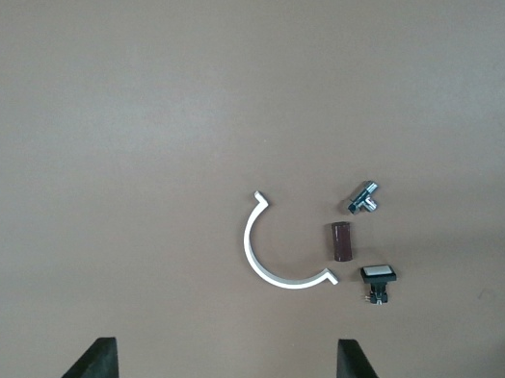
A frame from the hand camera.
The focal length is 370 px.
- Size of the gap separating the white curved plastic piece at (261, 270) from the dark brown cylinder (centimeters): 2 centimetres
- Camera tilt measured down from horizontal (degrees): 83 degrees
